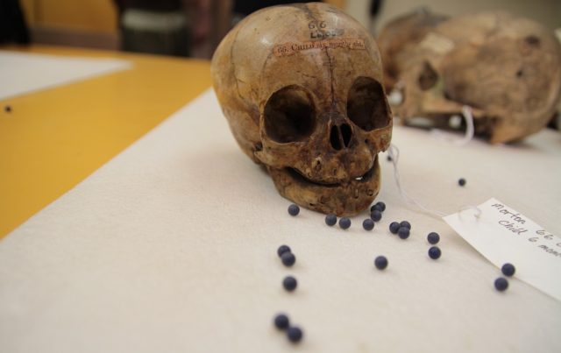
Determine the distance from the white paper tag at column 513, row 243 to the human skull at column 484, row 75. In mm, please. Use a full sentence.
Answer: The straight-line distance between the white paper tag at column 513, row 243 and the human skull at column 484, row 75 is 236 mm.
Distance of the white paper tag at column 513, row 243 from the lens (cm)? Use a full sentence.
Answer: Measured from the camera, the white paper tag at column 513, row 243 is 35.4 cm away.
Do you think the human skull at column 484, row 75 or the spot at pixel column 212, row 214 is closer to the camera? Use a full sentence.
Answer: In this photo, of the human skull at column 484, row 75 and the spot at pixel column 212, row 214, the one closer to the camera is the spot at pixel column 212, row 214.
